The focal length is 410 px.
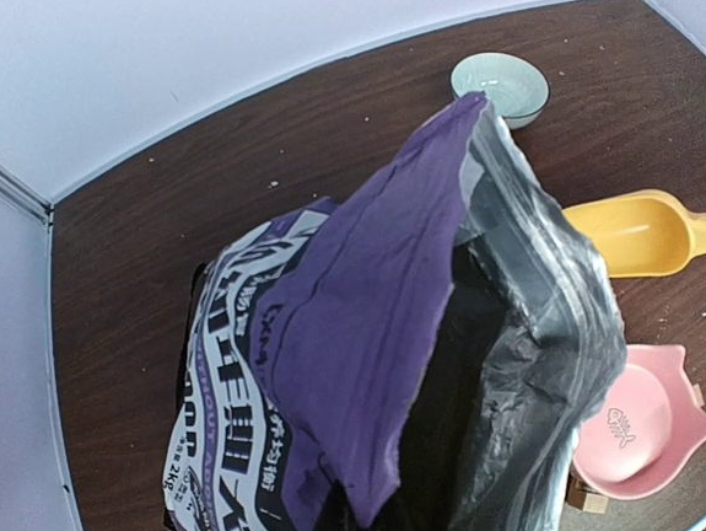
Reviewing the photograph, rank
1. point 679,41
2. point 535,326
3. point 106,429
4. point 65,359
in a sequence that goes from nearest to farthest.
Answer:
point 535,326
point 106,429
point 65,359
point 679,41

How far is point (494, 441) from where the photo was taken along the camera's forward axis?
0.424 ft

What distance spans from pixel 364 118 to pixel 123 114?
35.3cm

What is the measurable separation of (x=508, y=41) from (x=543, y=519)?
608 millimetres

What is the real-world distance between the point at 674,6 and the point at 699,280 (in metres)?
0.597

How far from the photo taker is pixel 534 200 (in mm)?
140

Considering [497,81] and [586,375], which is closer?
[586,375]

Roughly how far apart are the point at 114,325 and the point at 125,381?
7.4 cm

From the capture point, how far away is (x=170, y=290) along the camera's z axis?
44.2 cm

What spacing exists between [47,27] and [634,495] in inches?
30.38

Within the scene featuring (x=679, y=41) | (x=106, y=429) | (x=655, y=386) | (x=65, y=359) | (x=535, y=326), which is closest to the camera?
(x=535, y=326)

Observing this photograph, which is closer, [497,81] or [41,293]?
[497,81]

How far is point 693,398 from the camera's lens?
0.827 feet

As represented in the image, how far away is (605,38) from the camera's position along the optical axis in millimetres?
501

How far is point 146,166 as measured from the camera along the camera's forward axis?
0.534 m

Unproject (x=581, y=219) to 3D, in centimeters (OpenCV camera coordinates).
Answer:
(16.0, -3.4, 26.0)

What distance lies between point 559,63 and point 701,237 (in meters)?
0.402

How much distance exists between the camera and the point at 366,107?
19.69 inches

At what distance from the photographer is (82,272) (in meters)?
0.481

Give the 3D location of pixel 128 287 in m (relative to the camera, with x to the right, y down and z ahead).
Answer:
(-0.275, 0.024, 0.456)

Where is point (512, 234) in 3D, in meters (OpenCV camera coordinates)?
(0.058, -0.012, 0.144)

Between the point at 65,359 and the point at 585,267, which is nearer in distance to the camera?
the point at 585,267

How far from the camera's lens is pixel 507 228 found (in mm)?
144
